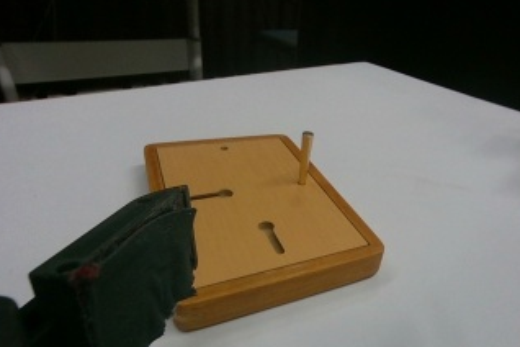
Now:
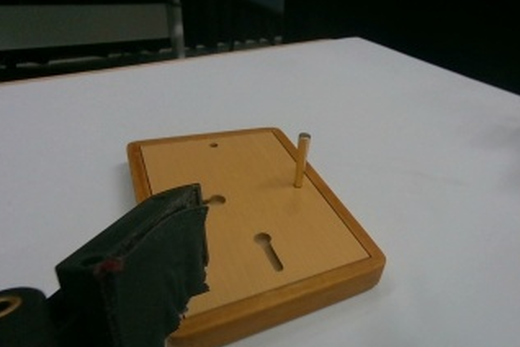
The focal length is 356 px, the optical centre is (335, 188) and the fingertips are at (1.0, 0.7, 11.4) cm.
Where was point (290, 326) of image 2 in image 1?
[290, 307]
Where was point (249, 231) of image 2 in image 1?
[254, 220]
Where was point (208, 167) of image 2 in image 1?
[218, 166]
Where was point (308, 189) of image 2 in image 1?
[311, 185]
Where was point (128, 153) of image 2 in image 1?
[145, 153]
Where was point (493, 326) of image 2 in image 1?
[491, 316]
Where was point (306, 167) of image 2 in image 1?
[309, 166]
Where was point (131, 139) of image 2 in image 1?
[148, 142]
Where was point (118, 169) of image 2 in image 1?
[136, 169]
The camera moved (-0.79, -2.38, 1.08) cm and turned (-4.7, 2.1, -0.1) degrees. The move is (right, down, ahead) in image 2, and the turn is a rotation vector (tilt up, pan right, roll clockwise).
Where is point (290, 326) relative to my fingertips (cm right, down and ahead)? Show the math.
In image 1: (290, 307)
Lens distortion: small
Corrected for the turn = (290, 307) rotated by (4.7, -2.1, 0.1) degrees = (278, 276)
Shift in y = 276 − 326 = -50 px
Pixels from centre = 276 − 188 = 88 px
Depth = (focal length × move down − pixels from centre × move ahead) ÷ shift = (356 × (-2.38) − 88 × 1.08) ÷ (-50) = (-847.28 − 95.04) ÷ (-50) = -942.32 ÷ (-50) = 18.8 cm
Right of the camera = (x − centre x) × depth ÷ focal length = (290 − 335) × 18.8 ÷ 356 = -2.4 cm
Down from the camera = (y − centre y) × depth ÷ focal length = (326 − 188) × 18.8 ÷ 356 = 7.3 cm
Offset = (right, down, depth) − fingertips = (-2.4, 7.3, 18.8) − (1.0, 0.7, 11.4) = (-3.4, 6.6, 7.4) cm
Is that point where the fingertips would close? no
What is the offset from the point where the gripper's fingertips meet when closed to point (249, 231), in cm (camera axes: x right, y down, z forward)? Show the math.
In image 1: (254, 220)
Lens distortion: small
Corrected for the turn = (254, 220) rotated by (4.7, -2.1, 0.1) degrees = (240, 191)
Shift in y = 191 − 231 = -40 px
Pixels from centre = 191 − 188 = 3 px
Depth = (focal length × move down − pixels from centre × move ahead) ÷ shift = (356 × (-2.38) − 3 × 1.08) ÷ (-40) = (-847.28 − 3.24) ÷ (-40) = -850.52 ÷ (-40) = 21.3 cm
Right of the camera = (x − centre x) × depth ÷ focal length = (249 − 335) × 21.3 ÷ 356 = -5.1 cm
Down from the camera = (y − centre y) × depth ÷ focal length = (231 − 188) × 21.3 ÷ 356 = 2.6 cm
Offset = (right, down, depth) − fingertips = (-5.1, 2.6, 21.3) − (1.0, 0.7, 11.4) = (-6.1, 1.9, 9.9) cm
Is that point where the fingertips would close? no
